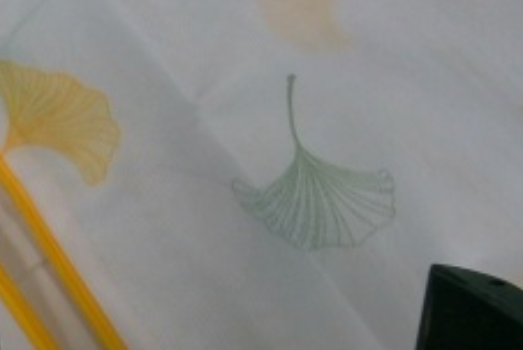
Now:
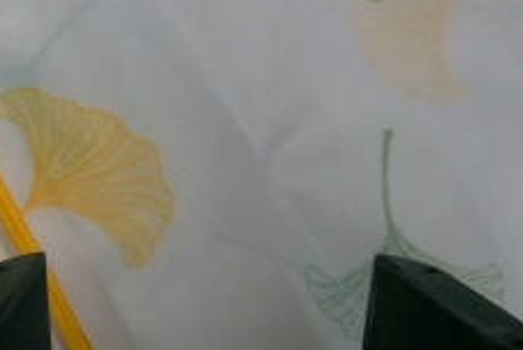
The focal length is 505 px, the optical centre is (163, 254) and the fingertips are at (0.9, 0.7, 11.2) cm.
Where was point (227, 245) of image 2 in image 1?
[166, 169]
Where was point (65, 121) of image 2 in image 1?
[32, 83]
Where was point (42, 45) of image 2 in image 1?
[11, 31]
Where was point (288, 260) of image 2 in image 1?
[217, 178]
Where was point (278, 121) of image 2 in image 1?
[203, 75]
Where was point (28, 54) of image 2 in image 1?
[0, 39]
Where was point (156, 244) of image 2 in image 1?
[108, 165]
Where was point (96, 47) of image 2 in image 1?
[53, 29]
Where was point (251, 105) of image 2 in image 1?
[180, 64]
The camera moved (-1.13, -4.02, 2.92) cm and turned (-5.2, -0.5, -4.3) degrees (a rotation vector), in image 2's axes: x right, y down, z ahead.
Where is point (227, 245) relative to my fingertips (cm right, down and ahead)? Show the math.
Same point in image 1: (166, 169)
Lens distortion: small
With the camera's turn undone = (166, 169) rotated by (5.2, 0.5, 4.3) degrees = (179, 122)
Shift in y = 122 - 245 = -123 px
Pixels from centre = 122 - 254 = -132 px
Depth = (focal length × move down - pixels from centre × move ahead) / shift = (505 × (-4.02) - (-132) × 2.92) / (-123) = (-2030.1 - (-385.44)) / (-123) = -1644.66 / (-123) = 13.4 cm
Right of the camera = (x - centre x) × depth / focal length = (227 - 163) × 13.4 / 505 = 1.7 cm
Down from the camera = (y - centre y) × depth / focal length = (245 - 254) × 13.4 / 505 = -0.2 cm
Offset = (right, down, depth) - fingertips = (1.7, -0.2, 13.4) - (0.9, 0.7, 11.2) = (0.8, -0.9, 2.2) cm
Between the fingers? no
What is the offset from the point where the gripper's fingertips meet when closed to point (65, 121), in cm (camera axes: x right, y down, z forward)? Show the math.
Same point in image 1: (32, 83)
Lens distortion: small
With the camera's turn undone = (32, 83) rotated by (5.2, 0.5, 4.3) degrees = (47, 21)
Shift in y = 21 - 121 = -100 px
Pixels from centre = 21 - 254 = -233 px
Depth = (focal length × move down - pixels from centre × move ahead) / shift = (505 × (-4.02) - (-233) × 2.92) / (-100) = (-2030.1 - (-680.36)) / (-100) = -1349.74 / (-100) = 13.5 cm
Right of the camera = (x - centre x) × depth / focal length = (65 - 163) × 13.5 / 505 = -2.6 cm
Down from the camera = (y - centre y) × depth / focal length = (121 - 254) × 13.5 / 505 = -3.6 cm
Offset = (right, down, depth) - fingertips = (-2.6, -3.6, 13.5) - (0.9, 0.7, 11.2) = (-3.5, -4.3, 2.3) cm
Between the fingers? no
